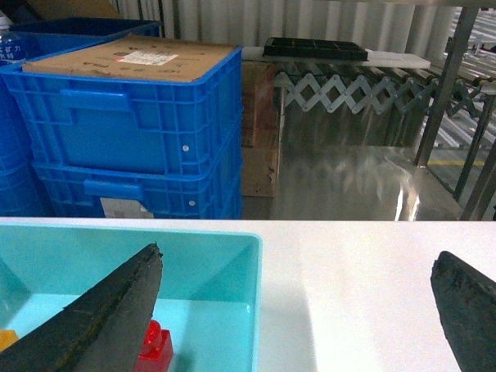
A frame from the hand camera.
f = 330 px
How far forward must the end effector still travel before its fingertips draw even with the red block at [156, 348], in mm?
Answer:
About 102 mm, forward only.
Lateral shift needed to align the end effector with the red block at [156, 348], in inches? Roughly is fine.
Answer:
Should be 4 in left.
